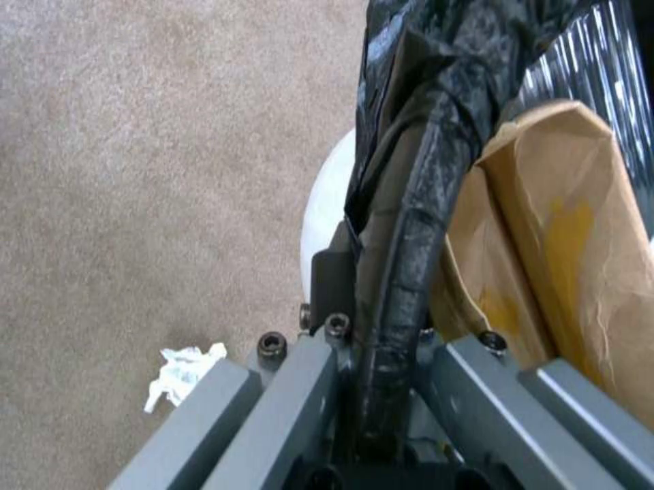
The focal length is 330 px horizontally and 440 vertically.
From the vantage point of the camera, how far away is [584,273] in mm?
122

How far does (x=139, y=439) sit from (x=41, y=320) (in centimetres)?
14.9

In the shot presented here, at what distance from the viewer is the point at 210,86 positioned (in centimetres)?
54.8

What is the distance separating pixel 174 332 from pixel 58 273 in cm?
13.9

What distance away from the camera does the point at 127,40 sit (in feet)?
1.64

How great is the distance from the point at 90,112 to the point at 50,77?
0.06 m

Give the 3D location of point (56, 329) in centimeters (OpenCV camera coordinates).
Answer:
(-30.8, 7.5, 37.6)

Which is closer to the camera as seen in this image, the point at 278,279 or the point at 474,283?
the point at 474,283

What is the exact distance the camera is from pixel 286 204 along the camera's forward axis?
561 mm

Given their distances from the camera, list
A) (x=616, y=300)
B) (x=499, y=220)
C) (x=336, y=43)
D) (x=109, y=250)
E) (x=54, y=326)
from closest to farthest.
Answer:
1. (x=616, y=300)
2. (x=499, y=220)
3. (x=54, y=326)
4. (x=109, y=250)
5. (x=336, y=43)

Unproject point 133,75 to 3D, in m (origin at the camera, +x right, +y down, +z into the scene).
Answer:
(-0.287, -0.186, 0.491)

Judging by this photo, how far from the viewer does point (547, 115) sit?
0.11m

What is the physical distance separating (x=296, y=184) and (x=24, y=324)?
0.38 meters

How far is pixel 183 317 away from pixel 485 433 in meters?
0.43

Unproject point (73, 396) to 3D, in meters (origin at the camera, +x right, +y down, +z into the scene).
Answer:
(-0.284, 0.130, 0.369)

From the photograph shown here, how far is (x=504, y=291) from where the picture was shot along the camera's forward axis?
148mm

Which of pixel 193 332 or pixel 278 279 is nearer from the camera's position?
pixel 193 332

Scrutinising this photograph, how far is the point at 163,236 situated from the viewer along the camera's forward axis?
1.487 feet

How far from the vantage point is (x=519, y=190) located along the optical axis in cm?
13.5

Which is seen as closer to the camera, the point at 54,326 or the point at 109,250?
the point at 54,326

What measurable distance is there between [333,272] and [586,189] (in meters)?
0.09

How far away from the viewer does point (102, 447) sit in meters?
0.37

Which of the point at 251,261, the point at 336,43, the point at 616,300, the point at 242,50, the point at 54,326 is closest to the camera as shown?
the point at 616,300
